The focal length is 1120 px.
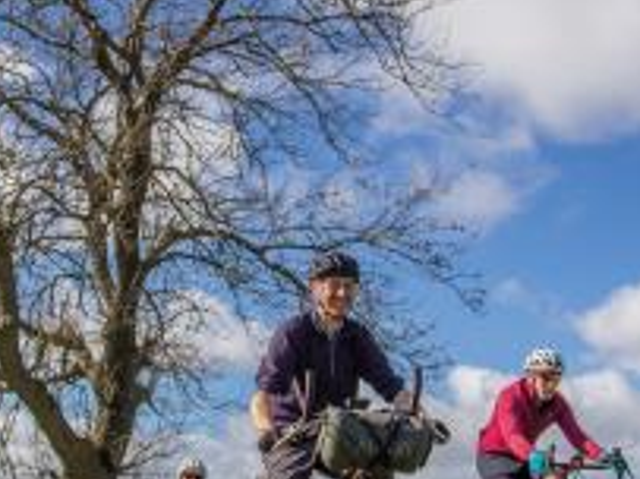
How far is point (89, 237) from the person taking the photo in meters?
20.3

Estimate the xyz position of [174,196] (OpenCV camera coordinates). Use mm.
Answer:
(-2733, -789, 20848)

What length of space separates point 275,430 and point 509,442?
3.09 meters

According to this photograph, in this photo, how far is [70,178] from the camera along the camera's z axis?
63.2 ft

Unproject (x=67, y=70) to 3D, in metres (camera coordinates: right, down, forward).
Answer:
(-4.76, -3.16, 20.93)

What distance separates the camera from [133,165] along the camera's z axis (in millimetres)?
21117

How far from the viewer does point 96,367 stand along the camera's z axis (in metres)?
21.5

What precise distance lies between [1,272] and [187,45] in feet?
19.2

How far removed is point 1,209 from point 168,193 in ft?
10.4

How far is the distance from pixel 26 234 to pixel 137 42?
5459mm

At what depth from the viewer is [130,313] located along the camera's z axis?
21.8 meters

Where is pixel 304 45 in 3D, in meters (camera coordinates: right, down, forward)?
(-0.36, -3.94, 22.97)

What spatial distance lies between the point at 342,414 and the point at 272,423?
0.77 metres

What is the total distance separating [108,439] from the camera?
74.2 feet

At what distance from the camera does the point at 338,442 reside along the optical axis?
7229 millimetres

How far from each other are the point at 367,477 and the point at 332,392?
69 cm

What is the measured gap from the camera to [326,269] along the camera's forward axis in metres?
7.87

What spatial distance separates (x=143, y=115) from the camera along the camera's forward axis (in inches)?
824
